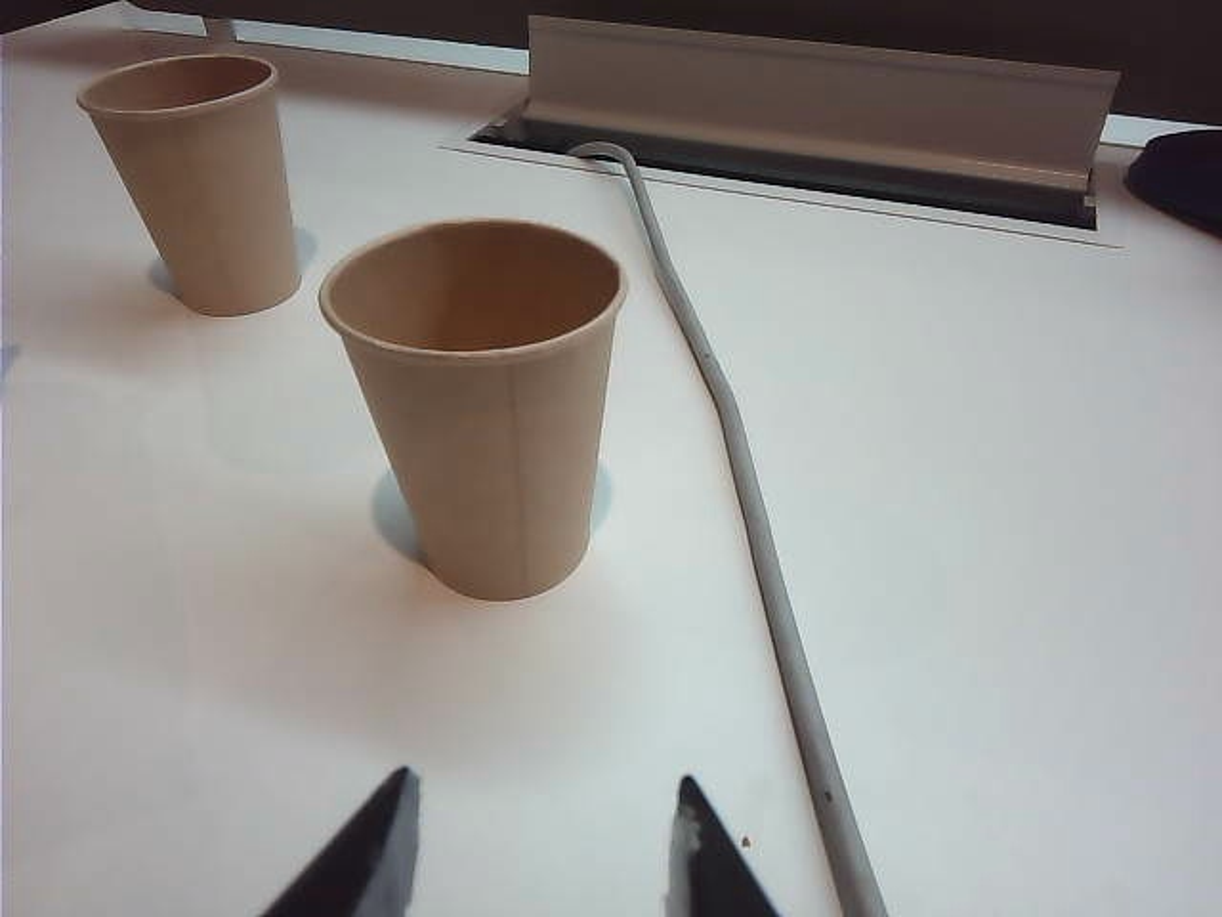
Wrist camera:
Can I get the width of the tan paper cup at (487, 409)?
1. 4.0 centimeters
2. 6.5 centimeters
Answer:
2. 6.5 centimeters
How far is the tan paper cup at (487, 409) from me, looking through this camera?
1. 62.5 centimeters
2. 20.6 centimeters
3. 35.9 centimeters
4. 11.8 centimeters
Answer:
2. 20.6 centimeters
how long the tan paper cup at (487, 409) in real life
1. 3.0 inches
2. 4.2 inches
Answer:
2. 4.2 inches
